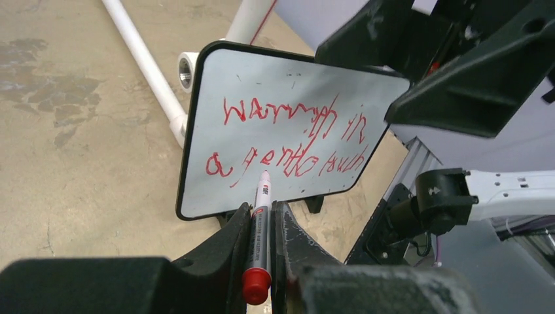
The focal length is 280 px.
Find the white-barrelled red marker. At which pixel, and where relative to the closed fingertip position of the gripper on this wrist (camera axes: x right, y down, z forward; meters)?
(260, 229), offset (0.000, 0.002, -0.042)

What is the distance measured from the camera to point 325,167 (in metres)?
0.404

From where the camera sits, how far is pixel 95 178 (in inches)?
12.86

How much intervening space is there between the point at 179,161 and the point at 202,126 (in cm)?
14.3

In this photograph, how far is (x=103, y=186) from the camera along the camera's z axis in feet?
1.071

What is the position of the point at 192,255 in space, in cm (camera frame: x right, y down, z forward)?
(-2.4, 2.6, 7.7)

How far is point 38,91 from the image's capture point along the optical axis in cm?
34.4

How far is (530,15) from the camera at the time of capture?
143 millimetres

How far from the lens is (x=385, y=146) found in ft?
2.138

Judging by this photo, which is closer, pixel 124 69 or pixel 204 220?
pixel 204 220

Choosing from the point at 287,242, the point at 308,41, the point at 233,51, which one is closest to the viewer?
the point at 287,242

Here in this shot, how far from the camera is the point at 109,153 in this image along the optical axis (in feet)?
1.143

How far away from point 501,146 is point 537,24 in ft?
1.957

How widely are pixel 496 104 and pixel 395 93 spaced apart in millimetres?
214

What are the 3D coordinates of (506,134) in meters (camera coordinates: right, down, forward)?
(0.487, -0.054, 0.601)

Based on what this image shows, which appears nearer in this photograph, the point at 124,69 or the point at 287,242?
the point at 287,242

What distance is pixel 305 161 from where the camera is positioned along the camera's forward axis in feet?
1.224

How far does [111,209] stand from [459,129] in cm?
34.7
